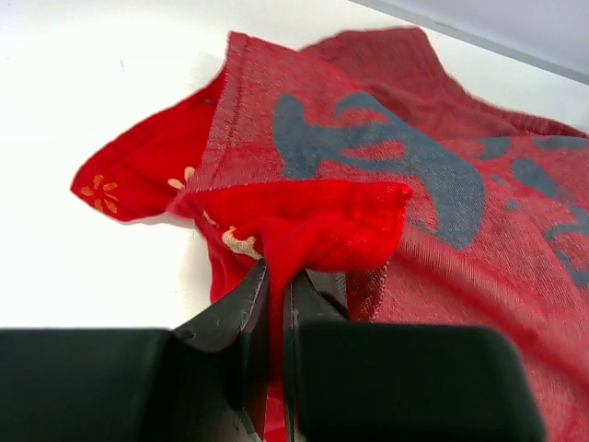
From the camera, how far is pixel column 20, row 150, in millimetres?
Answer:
Roughly 359 mm from the viewpoint.
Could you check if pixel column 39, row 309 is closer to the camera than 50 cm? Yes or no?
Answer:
Yes
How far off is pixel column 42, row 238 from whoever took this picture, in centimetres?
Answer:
The camera is 34.9 cm from pixel column 42, row 238.
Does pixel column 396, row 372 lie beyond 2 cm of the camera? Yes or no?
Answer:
Yes
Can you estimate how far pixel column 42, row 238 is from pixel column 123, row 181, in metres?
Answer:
roughly 0.096 m
